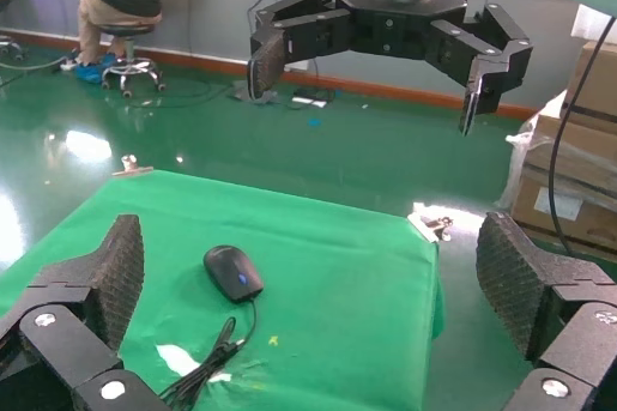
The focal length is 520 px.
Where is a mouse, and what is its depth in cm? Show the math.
Location: (233, 270)
Endpoints: (215, 286), (251, 261)
Apparent size = sqrt((251 - 215)^2 + (286 - 261)^2) = 44 px
Real size ≈ 6.3 cm
Depth = focal length * real size / apparent size = 520 * 6.3 / 44 = 74.5 cm
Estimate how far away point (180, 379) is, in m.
0.599
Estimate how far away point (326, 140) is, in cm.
289.8
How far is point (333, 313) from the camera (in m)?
0.702
